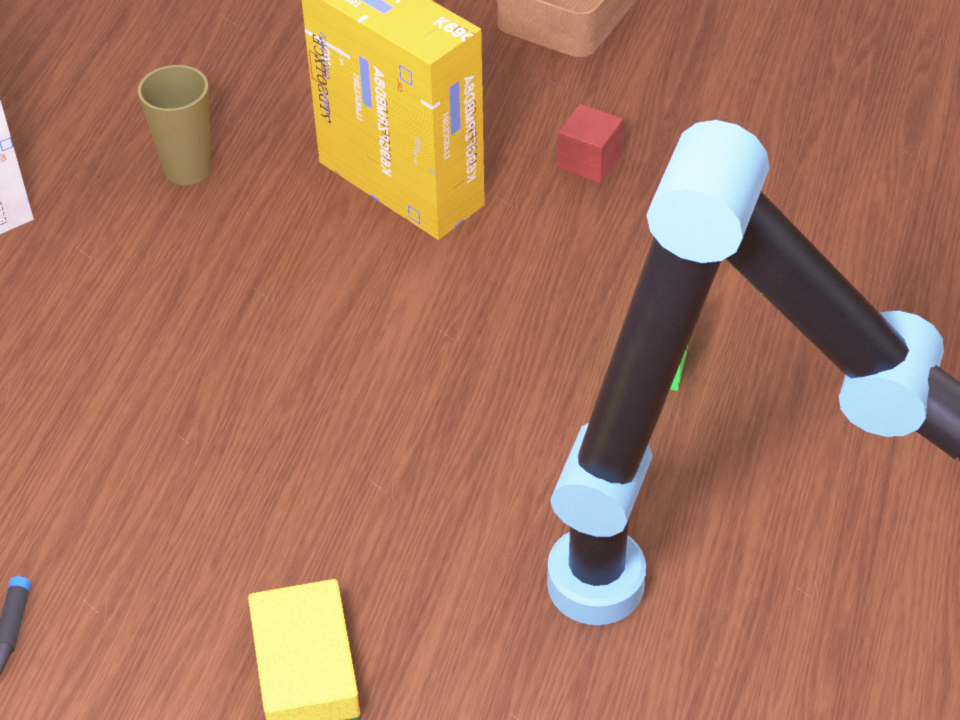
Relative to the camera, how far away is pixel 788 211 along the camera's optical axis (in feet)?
5.846

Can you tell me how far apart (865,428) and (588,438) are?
0.199 metres

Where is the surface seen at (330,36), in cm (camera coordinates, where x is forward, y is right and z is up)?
(168.6, -13.8, 29.9)

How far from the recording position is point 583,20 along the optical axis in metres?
1.904

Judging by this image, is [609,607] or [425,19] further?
[425,19]

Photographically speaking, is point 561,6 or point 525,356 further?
point 561,6

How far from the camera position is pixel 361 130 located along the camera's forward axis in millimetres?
1745

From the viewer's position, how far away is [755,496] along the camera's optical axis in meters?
1.555

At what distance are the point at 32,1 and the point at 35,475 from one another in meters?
0.670

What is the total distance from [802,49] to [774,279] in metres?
0.841

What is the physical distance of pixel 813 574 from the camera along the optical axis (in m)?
1.502

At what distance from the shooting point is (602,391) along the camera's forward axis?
4.254 feet

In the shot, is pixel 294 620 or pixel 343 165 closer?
pixel 294 620

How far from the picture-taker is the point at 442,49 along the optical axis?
1.610 meters

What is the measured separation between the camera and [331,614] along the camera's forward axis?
1.436 m

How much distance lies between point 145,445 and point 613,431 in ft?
1.612

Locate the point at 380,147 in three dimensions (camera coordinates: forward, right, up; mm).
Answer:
(1738, -95, 203)
